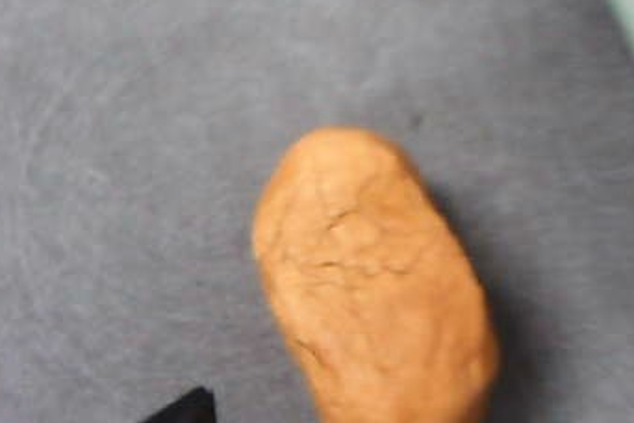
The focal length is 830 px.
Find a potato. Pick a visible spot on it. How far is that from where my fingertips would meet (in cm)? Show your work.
Where the fingertips would meet: pixel (440, 413), depth ≈ 12.3 cm
Potato: pixel (375, 297), depth ≈ 19.7 cm
Ahead = object depth - fingertip depth = 19.7 - 12.3 = 7.4 cm
Right of the fingertips ≈ -1.5 cm
Down from the fingertips ≈ -1.0 cm
Straight-line distance = √(ahead² + right² + down²) = √(7.4² + (-1.5)² + (-1.0)²) = 7.6 cm
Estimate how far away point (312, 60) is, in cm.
27.6
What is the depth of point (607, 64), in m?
0.276
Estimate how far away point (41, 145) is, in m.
0.262
